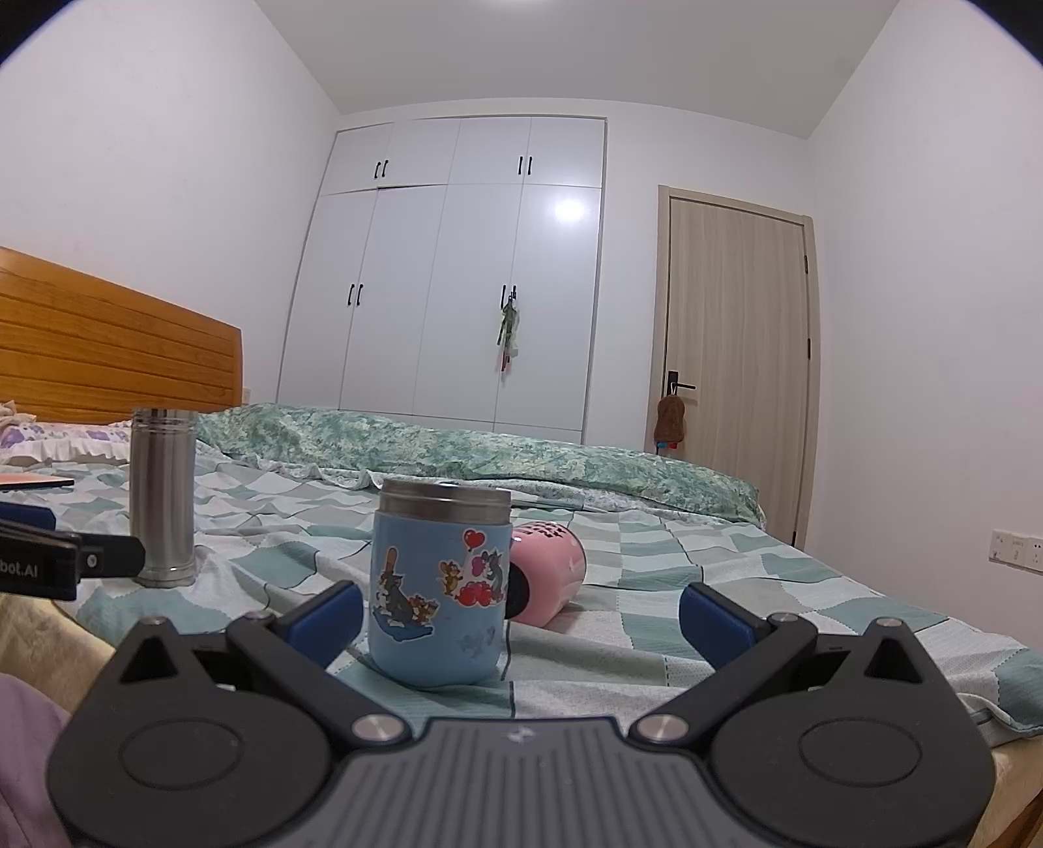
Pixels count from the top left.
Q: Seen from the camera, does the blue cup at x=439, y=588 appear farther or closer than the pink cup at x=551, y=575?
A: Closer.
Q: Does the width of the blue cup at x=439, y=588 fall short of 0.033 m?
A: No.
